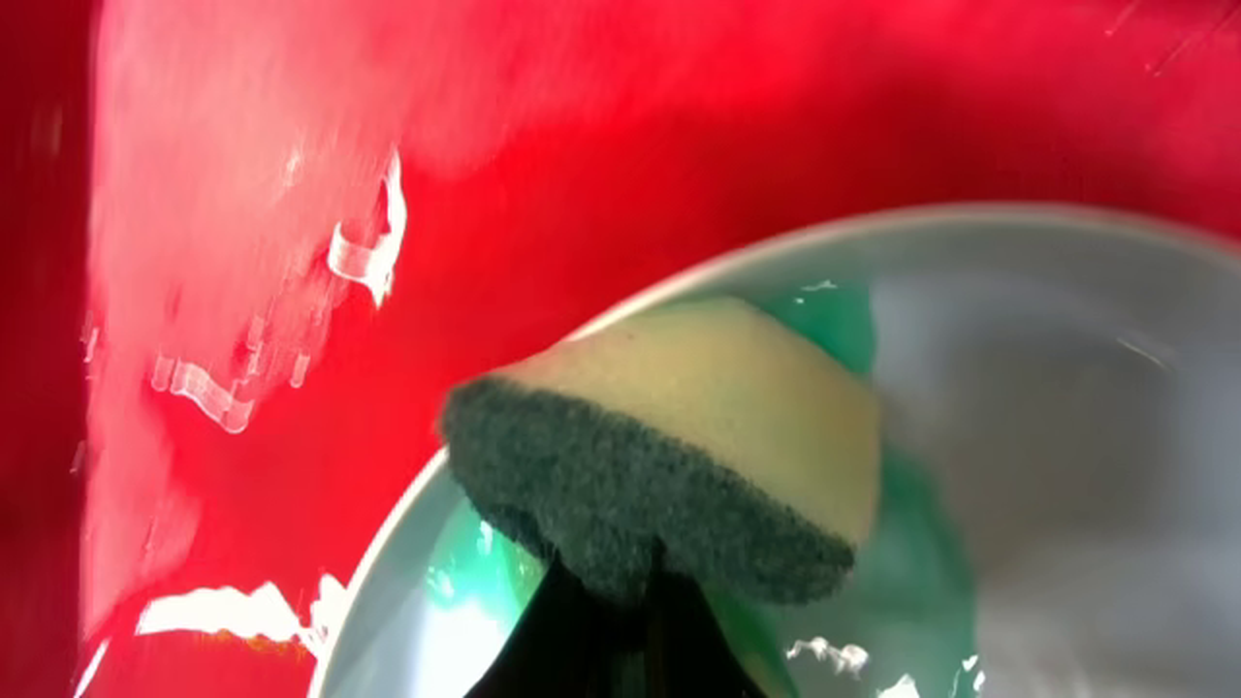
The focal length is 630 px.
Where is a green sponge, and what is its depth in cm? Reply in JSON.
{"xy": [679, 435], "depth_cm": 7.8}
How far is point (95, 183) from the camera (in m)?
0.092
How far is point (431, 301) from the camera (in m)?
0.097
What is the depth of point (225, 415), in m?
0.099
